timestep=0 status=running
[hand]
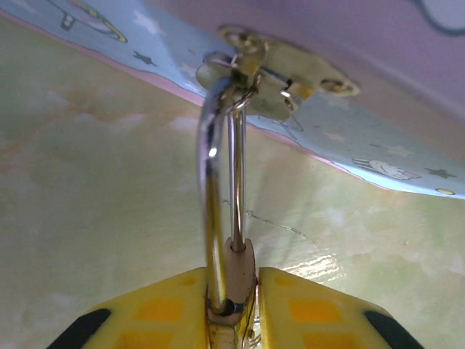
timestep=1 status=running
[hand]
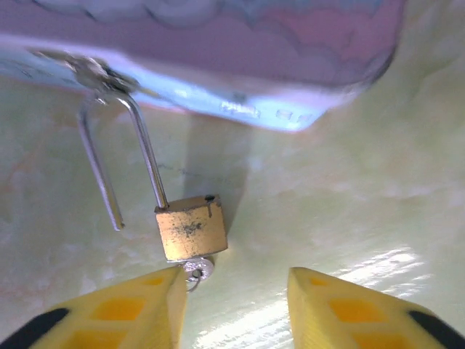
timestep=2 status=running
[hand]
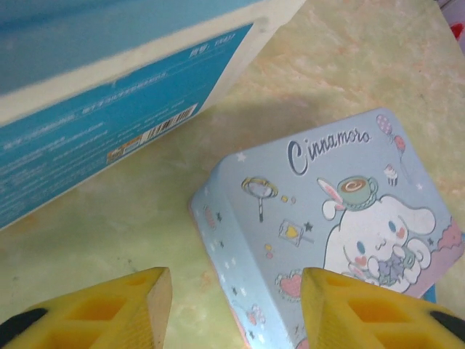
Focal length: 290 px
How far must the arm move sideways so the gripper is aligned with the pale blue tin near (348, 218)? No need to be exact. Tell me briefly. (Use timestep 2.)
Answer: Estimate: 7 centimeters right.
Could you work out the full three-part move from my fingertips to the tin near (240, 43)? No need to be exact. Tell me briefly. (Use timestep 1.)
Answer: Shift 0 centimeters right, 7 centimeters up and 1 centimeter forward.
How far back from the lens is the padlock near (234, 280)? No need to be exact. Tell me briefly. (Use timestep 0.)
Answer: That's 8 centimeters.
